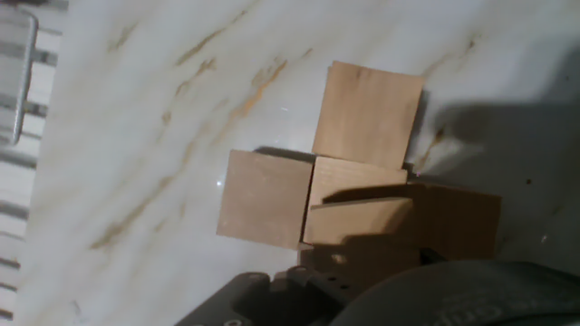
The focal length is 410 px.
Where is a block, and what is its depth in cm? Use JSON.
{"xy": [265, 197], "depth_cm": 27.4}
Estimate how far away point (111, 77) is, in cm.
35.1
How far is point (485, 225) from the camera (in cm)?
25.8
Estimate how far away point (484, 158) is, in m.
0.313
